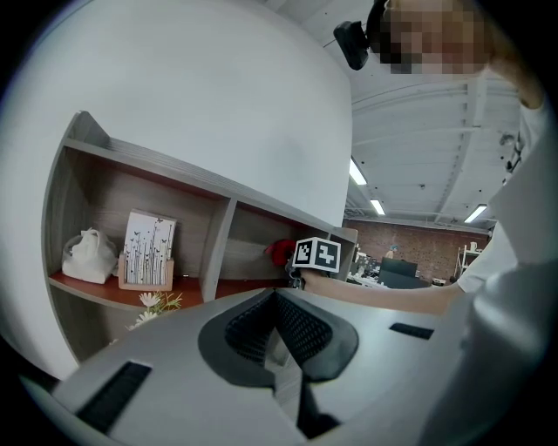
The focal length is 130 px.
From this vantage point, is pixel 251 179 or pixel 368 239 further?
pixel 368 239

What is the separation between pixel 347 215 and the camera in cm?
572.2

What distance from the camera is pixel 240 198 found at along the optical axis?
0.216m

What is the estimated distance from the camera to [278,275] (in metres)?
0.460

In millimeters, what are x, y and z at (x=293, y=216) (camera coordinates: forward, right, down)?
(305, 34, -15)

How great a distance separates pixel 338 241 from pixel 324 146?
1.560ft

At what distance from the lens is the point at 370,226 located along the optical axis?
5.242 m

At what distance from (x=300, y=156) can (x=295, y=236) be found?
1.024 feet

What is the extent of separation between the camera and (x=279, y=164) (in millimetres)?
419

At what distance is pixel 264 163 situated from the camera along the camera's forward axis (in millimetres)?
385

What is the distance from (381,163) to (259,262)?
306.3 centimetres

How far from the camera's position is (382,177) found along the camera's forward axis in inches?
101.07

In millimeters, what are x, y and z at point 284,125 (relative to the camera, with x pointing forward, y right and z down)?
(416, 21, -356)

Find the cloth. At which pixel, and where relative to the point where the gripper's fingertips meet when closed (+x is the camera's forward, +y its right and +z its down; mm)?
[281, 251], offset (313, 0, 39)

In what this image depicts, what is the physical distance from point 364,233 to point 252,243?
637.4 cm

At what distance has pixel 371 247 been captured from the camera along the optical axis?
4917mm

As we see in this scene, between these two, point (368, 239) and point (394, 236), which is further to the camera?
point (368, 239)

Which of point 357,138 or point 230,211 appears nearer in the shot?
point 230,211
